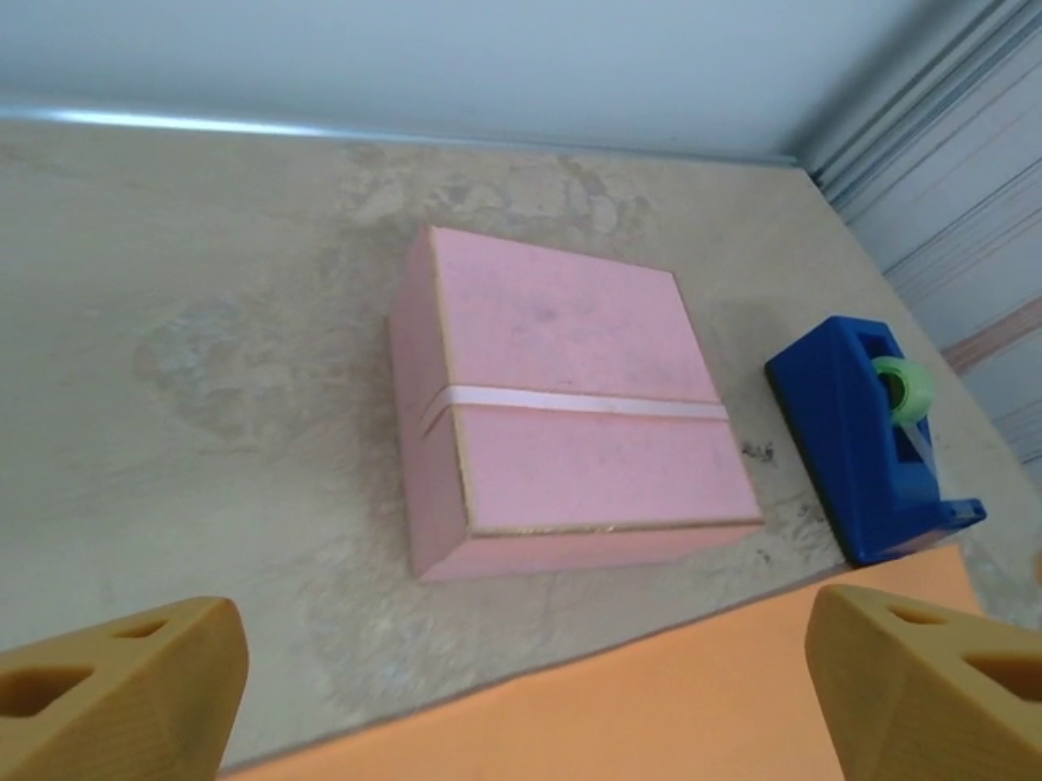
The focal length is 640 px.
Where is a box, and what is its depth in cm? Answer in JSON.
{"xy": [570, 443], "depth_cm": 26.3}
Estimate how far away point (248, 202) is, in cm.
34.3
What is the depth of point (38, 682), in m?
0.072
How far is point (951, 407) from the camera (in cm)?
56.2
